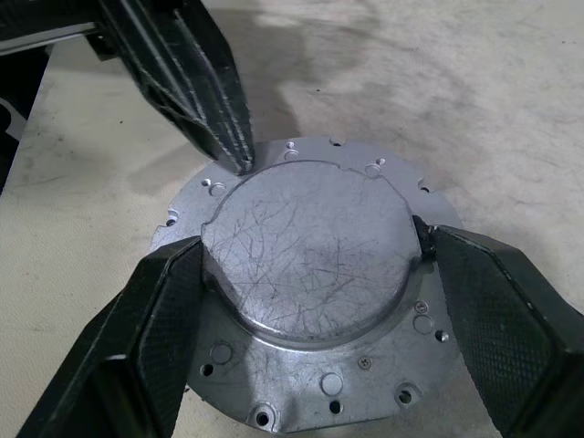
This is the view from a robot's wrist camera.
**What distance is the lid at x=315, y=273 from the camera at?**
about 9.2 cm

**Distance of the surface at x=325, y=331 from camera < 20 cm? Write 1 for yes and 0 for no.**
1

**how about the surface at x=455, y=173, is it farther than 30 cm from the camera
Write 1 for yes and 0 for no.**
0

**Distance of the surface at x=318, y=99 from the lens?**
about 18.9 cm

**am i right that the surface at x=217, y=221 is further from camera than the surface at x=26, y=252
Write 1 for yes and 0 for no.**
0

**What's the range from the camera to the surface at x=103, y=23?**
about 12.1 cm

**Say how far the surface at x=318, y=99 is from the lid at x=315, y=273.**
about 12.3 cm

**Does the surface at x=260, y=75 sit beyond the 30 cm mark from the camera? Write 1 for yes and 0 for no.**
0

